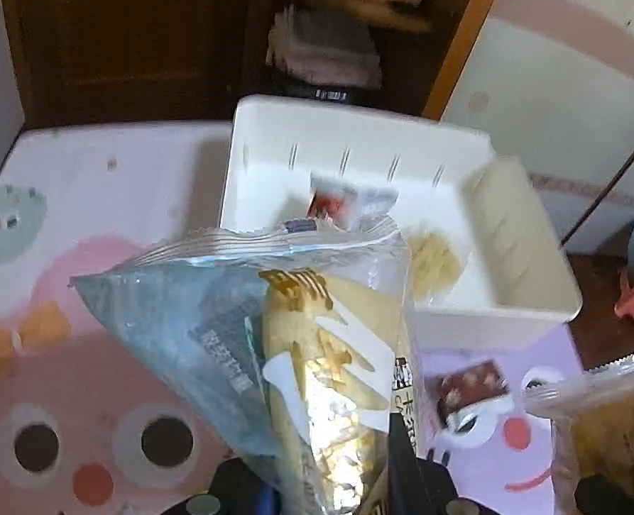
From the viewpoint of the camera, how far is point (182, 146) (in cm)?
49.8

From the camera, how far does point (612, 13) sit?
72.9 cm

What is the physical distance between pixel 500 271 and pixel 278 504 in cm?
43.5

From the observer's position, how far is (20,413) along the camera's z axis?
0.916 ft

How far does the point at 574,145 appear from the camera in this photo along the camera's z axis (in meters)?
1.080

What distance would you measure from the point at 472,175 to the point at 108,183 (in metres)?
0.430

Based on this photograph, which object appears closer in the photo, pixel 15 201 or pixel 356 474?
pixel 356 474

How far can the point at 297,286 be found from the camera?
0.312 ft

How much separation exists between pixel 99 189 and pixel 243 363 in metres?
0.422

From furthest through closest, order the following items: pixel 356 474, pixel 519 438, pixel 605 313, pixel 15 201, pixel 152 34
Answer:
pixel 605 313
pixel 152 34
pixel 15 201
pixel 519 438
pixel 356 474

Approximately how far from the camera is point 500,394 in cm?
36.2

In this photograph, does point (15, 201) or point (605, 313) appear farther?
point (605, 313)

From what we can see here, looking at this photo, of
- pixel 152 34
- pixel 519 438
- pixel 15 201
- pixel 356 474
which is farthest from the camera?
pixel 152 34

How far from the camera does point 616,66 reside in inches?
33.50

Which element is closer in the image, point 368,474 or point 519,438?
point 368,474

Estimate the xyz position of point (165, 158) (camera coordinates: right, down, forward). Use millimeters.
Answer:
(-175, -119, 480)

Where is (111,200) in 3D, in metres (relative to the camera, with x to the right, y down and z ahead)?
(-0.218, -0.066, 0.429)

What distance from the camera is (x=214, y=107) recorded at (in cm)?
157.3

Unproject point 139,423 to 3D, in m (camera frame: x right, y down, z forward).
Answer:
(-0.138, 0.124, 0.299)

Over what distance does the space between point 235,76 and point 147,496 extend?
1.493m

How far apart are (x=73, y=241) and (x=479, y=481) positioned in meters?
0.440

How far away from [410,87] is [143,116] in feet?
3.432

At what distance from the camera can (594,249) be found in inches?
60.84
